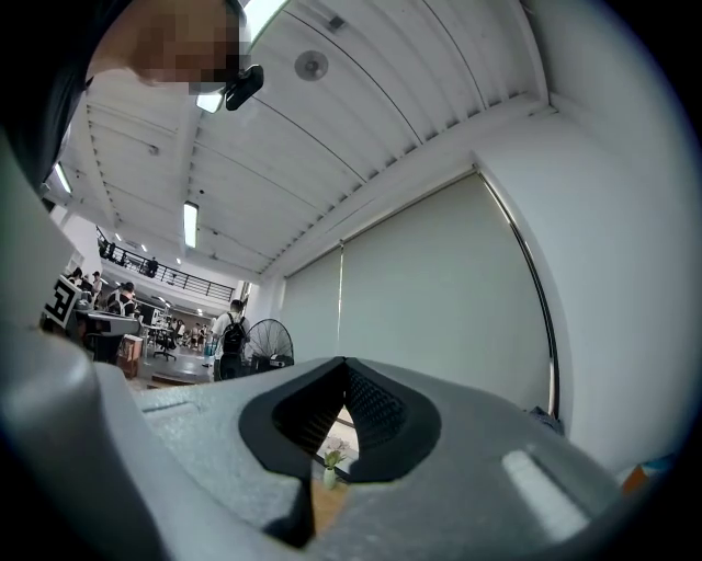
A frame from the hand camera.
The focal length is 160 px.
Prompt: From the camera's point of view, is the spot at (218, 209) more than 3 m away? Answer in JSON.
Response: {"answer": false}

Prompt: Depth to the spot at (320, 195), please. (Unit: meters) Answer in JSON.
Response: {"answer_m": 1.85}

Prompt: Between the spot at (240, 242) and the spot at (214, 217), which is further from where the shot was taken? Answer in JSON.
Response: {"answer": "spot at (240, 242)"}

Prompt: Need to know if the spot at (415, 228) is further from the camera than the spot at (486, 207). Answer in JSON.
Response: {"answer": true}

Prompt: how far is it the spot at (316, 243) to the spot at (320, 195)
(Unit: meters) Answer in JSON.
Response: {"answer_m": 0.68}

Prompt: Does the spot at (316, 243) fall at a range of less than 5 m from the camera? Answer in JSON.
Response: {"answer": true}

